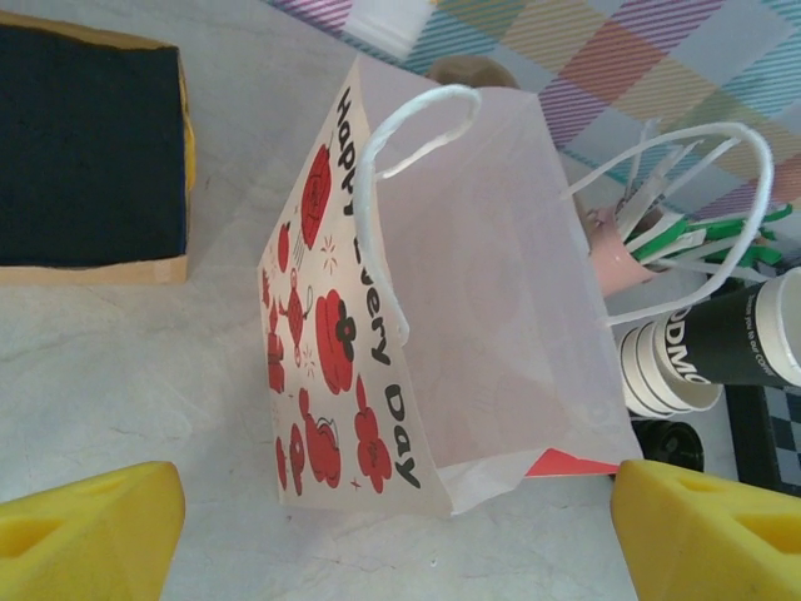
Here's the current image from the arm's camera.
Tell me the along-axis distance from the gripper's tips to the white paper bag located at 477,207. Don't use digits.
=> Ten inches
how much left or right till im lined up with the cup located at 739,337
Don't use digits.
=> Right by ten inches
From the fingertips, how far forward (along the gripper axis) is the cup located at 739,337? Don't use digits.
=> Nine inches
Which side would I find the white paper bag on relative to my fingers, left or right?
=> Right
